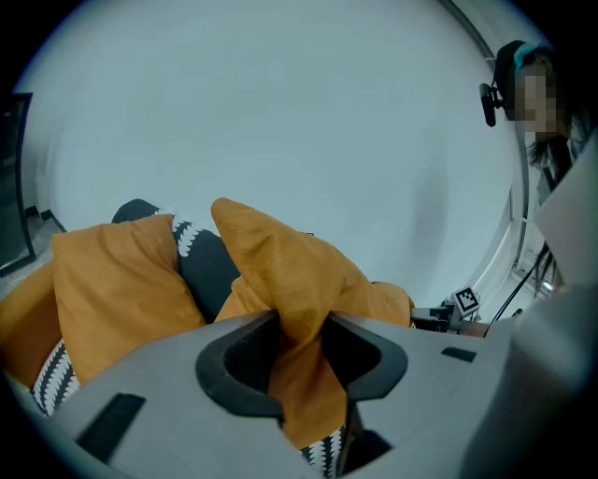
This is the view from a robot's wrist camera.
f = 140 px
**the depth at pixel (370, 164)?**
39.7 cm

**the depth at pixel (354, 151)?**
37.8 cm

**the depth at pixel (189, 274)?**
36.2 cm

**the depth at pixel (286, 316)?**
9.6 cm

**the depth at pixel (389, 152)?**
38.5 cm

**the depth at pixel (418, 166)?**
41.0 cm

